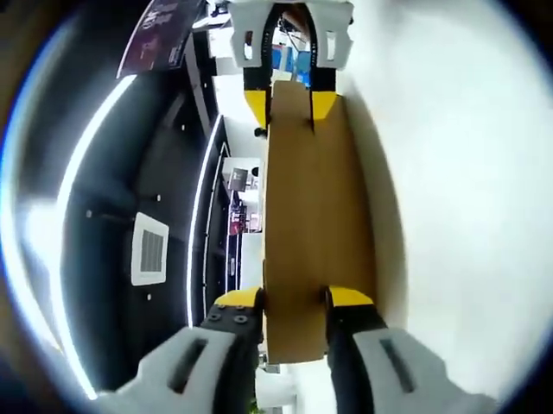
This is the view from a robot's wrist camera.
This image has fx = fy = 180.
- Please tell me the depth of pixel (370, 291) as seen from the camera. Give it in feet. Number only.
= 0.4
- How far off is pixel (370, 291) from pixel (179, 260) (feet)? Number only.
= 12.4
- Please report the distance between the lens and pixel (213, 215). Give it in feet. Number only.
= 16.2
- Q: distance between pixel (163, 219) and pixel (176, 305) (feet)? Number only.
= 5.5
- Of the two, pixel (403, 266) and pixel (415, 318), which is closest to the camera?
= pixel (415, 318)
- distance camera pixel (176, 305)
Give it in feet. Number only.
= 8.7
